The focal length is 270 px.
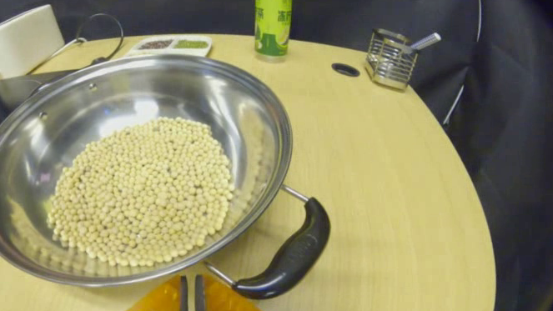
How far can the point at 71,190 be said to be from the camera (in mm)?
190

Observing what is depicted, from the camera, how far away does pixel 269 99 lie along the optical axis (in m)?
0.226

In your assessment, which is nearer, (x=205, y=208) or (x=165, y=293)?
(x=165, y=293)

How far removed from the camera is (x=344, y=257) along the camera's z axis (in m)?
0.207

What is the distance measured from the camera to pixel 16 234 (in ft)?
0.388

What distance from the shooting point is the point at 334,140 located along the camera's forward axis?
0.321m

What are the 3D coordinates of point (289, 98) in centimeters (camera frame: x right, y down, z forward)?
(2.2, -9.2, 38.4)

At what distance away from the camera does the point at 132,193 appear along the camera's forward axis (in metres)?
0.205

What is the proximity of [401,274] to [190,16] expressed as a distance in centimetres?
77.3

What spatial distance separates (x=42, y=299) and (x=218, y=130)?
243 mm

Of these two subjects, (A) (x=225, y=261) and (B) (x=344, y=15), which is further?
(B) (x=344, y=15)

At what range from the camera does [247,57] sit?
1.604 feet

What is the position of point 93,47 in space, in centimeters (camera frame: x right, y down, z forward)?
(-42.7, -33.1, 50.9)

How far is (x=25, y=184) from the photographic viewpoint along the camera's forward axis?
0.538 feet

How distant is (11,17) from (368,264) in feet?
3.636

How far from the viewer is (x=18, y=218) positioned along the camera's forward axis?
0.443 feet

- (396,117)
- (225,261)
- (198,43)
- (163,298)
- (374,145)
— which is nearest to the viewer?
(163,298)

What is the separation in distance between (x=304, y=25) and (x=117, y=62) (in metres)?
0.587

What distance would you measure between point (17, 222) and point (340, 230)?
0.278 m

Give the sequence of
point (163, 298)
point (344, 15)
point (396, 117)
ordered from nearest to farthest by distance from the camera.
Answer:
point (163, 298) → point (396, 117) → point (344, 15)

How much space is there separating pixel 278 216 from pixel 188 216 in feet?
0.255

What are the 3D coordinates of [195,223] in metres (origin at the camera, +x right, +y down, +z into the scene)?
(-0.062, 0.061, 0.197)
